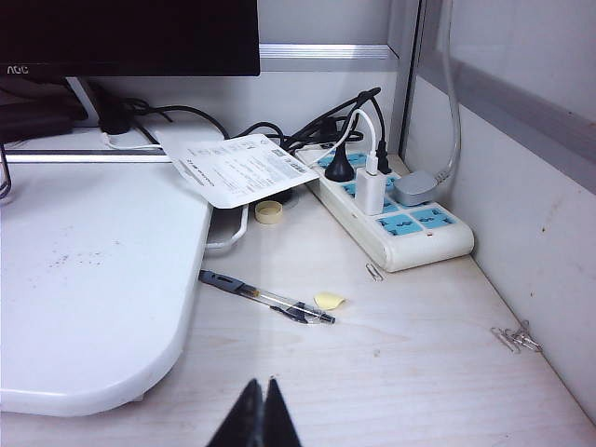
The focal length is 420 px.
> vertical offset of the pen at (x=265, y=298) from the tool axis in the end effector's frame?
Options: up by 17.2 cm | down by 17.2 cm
down by 17.2 cm
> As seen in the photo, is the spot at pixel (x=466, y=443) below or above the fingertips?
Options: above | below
below
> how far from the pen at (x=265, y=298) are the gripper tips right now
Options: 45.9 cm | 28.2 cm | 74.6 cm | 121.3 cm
28.2 cm
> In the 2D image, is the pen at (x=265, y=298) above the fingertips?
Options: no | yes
yes
